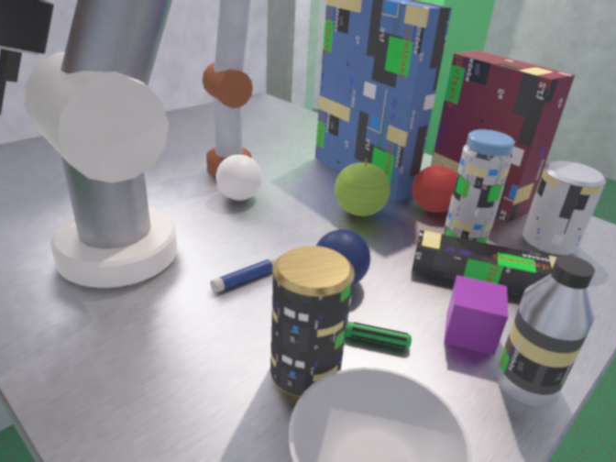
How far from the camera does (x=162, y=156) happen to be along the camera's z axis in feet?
2.832

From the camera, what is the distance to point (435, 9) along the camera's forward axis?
63.3cm

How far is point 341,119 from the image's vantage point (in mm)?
812

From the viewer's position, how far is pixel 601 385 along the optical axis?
131.1 cm

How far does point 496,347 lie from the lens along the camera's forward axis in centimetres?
49.0

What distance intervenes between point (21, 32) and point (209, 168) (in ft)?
1.016

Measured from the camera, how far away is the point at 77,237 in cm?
56.8

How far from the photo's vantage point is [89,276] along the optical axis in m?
0.537

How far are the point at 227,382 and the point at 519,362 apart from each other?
0.853 ft

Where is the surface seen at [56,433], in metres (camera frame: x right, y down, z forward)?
(-0.199, 0.160, 0.394)

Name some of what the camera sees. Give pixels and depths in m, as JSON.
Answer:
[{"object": "cube", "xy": [476, 315], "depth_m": 0.478}, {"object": "bottle", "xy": [547, 333], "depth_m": 0.404}, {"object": "box", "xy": [479, 261], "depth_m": 0.578}]

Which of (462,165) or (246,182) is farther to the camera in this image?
(246,182)

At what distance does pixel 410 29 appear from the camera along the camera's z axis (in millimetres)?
654

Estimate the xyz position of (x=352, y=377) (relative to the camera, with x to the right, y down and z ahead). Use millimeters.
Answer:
(38, 125, 421)

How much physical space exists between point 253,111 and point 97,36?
2.156 feet

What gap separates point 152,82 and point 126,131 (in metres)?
0.589

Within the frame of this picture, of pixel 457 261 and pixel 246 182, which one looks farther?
pixel 246 182
